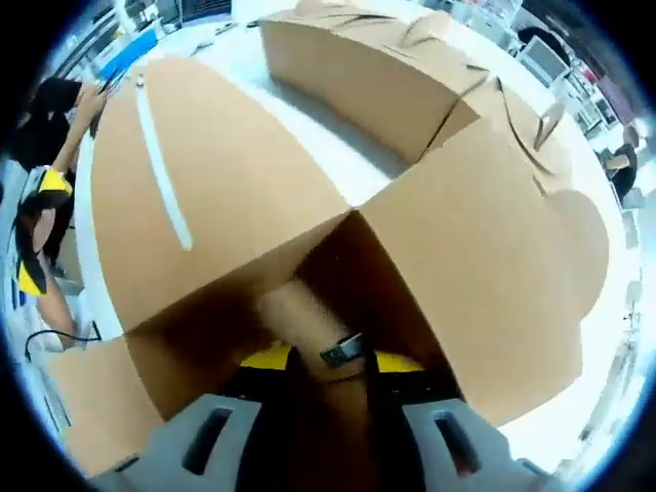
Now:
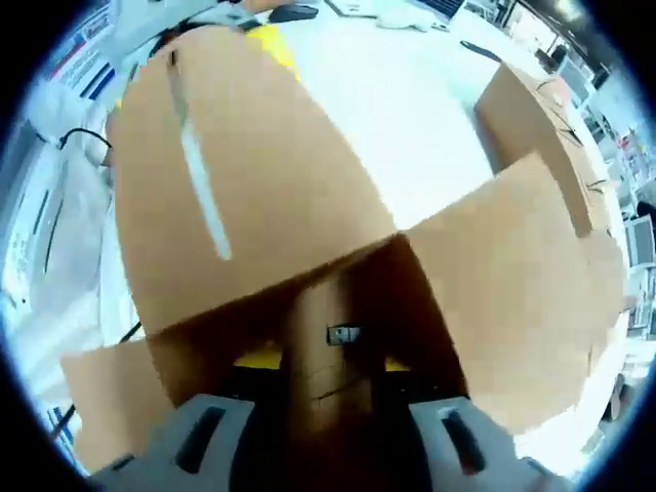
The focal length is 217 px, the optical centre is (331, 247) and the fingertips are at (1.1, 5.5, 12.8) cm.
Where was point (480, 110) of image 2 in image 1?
[278, 76]
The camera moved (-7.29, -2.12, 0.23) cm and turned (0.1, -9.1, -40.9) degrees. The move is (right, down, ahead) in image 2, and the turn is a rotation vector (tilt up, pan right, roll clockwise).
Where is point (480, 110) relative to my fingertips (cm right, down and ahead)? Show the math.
In image 1: (278, 76)
Lens distortion: too large to triangulate
Depth ~ 16.4 cm
Right of the camera ~ 16.8 cm
Down from the camera ~ -15.5 cm
Offset = (right, down, depth) - fingertips = (16.8, -15.5, 16.4) - (1.1, 5.5, 12.8) = (15.7, -21.0, 3.6) cm
Between the fingers? no
